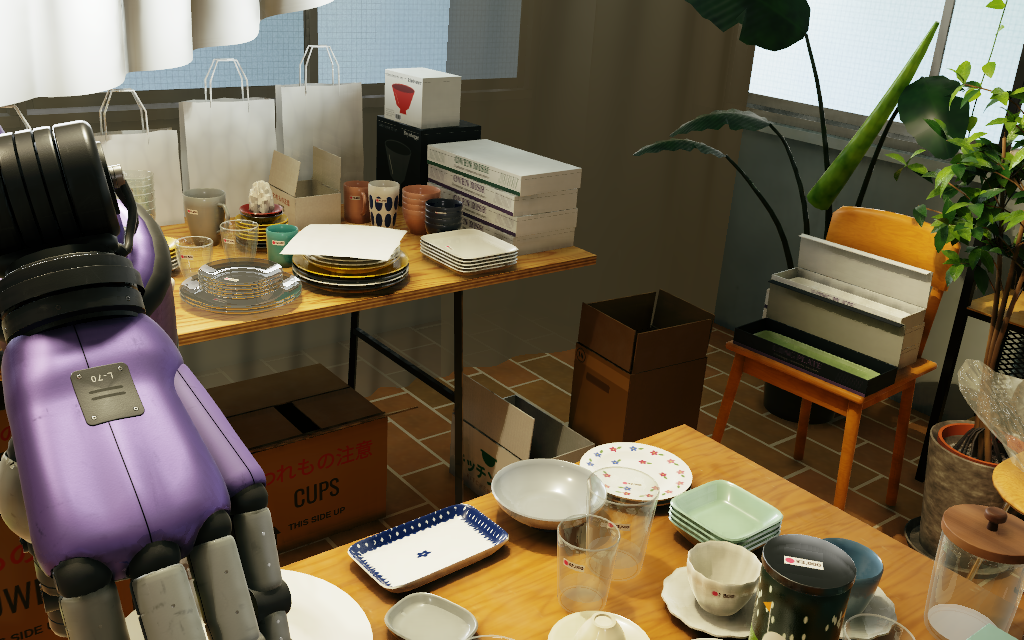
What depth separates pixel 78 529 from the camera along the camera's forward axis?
1.729 feet

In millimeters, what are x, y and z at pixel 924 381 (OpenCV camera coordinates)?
(1428, 213, 3326)

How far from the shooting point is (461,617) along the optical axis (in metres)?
1.121

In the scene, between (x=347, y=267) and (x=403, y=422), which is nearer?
(x=347, y=267)

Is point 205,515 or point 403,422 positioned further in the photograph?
point 403,422

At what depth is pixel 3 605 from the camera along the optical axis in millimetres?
1897

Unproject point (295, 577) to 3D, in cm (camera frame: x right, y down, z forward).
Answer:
(-25.6, 30.5, 113.7)

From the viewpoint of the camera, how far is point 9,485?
1.899 ft

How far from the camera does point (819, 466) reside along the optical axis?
9.691 ft

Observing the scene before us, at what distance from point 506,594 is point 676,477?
366 millimetres

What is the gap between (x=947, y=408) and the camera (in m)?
3.276

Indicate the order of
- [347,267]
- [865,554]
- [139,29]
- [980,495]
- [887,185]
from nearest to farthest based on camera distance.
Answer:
[865,554] → [347,267] → [139,29] → [980,495] → [887,185]

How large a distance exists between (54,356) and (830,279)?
2.372 metres

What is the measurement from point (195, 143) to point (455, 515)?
1.495m

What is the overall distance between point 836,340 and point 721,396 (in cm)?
92.5

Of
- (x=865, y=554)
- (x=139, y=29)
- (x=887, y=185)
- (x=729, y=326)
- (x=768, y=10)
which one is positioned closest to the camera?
(x=865, y=554)

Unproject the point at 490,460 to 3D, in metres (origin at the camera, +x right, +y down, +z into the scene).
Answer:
(-0.058, 0.380, 2.599)

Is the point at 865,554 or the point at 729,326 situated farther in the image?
the point at 729,326

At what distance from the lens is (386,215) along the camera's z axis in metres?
2.456

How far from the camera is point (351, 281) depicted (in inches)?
79.51

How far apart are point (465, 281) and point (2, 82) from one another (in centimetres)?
108.1

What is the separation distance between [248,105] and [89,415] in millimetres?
2042

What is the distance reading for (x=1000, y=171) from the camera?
2.196 meters
